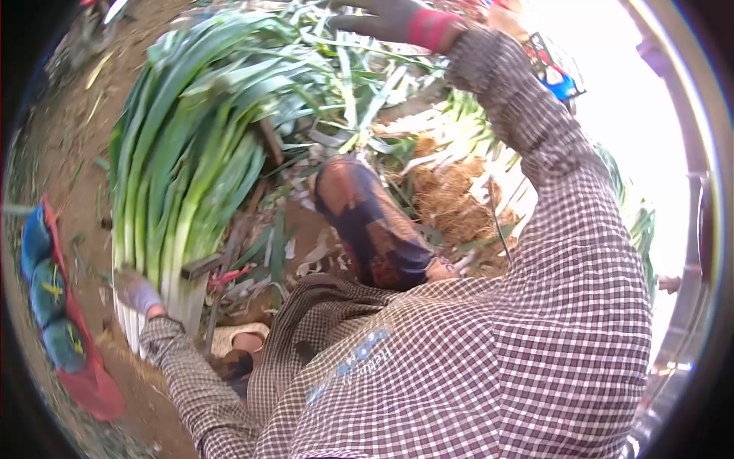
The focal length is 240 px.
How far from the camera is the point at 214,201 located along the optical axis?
38.1cm

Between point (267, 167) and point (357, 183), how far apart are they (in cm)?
48.4

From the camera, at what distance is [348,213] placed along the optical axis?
0.37 metres

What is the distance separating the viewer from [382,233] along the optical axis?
0.38 meters

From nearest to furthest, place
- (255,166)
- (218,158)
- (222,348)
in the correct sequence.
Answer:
(218,158)
(255,166)
(222,348)

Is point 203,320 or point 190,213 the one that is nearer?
point 190,213

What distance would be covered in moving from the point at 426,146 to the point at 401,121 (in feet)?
0.58

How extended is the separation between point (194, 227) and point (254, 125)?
8.64 inches

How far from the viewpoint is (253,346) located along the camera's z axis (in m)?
0.64

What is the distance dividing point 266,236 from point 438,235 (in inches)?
24.69

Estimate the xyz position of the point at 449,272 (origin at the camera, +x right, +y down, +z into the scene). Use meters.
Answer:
(0.171, 0.078, 0.417)

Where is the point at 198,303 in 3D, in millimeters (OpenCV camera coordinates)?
(-422, 189, 493)

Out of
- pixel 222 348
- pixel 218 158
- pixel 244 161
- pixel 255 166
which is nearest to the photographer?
pixel 218 158

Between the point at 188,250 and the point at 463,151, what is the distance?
0.85 metres

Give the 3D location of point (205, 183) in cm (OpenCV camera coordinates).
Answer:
(-25.1, -7.9, 32.1)

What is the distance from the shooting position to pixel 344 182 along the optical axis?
355 mm

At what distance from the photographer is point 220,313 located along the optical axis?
0.66 meters

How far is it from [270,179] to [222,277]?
0.36m

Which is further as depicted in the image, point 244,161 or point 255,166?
point 255,166

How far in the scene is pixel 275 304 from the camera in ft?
2.53

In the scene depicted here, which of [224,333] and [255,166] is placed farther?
[224,333]

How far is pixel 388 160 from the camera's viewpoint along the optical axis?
77.4 cm

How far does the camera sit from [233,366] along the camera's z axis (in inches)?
18.01
